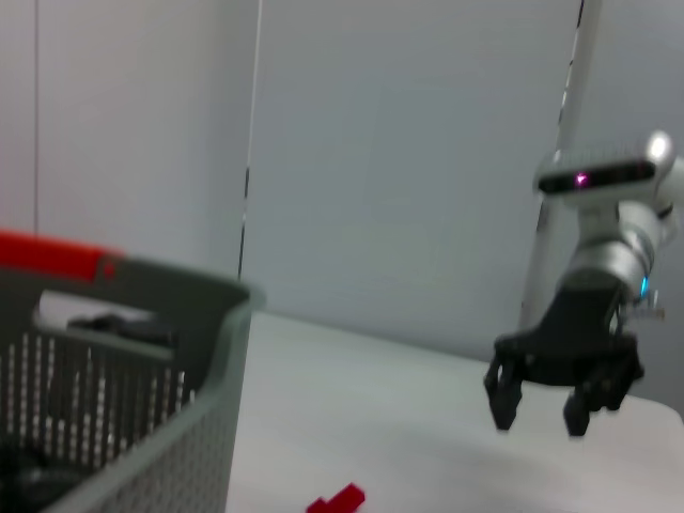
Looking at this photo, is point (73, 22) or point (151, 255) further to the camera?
point (151, 255)

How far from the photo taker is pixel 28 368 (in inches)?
18.22

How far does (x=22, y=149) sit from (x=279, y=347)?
15.87 inches

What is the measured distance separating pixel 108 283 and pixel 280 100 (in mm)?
500

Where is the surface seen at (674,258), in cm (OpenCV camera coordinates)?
(41.9, -0.3, 81.1)

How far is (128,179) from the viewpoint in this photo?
2.145ft

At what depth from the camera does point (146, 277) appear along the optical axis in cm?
42.6

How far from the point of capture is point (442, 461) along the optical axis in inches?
23.65

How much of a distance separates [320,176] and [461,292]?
246mm

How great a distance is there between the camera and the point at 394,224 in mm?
875

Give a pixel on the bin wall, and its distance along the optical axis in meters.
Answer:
(118, 384), 0.449 meters

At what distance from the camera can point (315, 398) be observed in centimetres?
69.4

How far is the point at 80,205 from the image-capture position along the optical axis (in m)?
0.591

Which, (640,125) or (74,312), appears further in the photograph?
(640,125)

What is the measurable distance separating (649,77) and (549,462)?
18.32 inches

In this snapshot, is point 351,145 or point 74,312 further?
point 351,145

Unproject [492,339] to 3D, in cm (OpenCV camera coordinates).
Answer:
(21.1, 10.5, 87.6)

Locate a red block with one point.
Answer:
(336, 500)

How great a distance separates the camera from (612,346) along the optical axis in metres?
0.468
